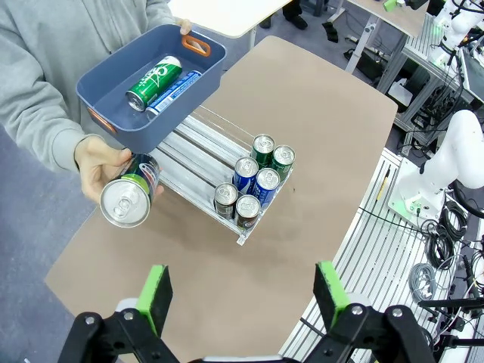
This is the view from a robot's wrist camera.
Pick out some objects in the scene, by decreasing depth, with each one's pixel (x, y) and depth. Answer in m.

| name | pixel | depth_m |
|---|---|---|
| metal can rack | [200, 154] | 0.749 |
| green soda can | [263, 146] | 0.615 |
| green soda can | [283, 156] | 0.607 |
| blue soda can | [246, 169] | 0.589 |
| blue soda can | [268, 180] | 0.581 |
| green soda can | [159, 78] | 0.495 |
| blue soda can | [164, 100] | 0.490 |

